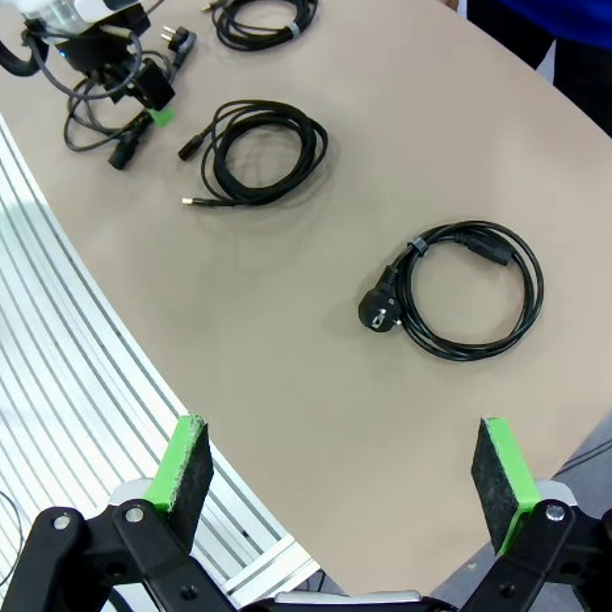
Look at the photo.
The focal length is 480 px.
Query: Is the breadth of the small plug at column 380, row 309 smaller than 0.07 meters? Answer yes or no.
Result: yes
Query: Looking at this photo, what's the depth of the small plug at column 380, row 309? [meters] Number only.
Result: 0.435
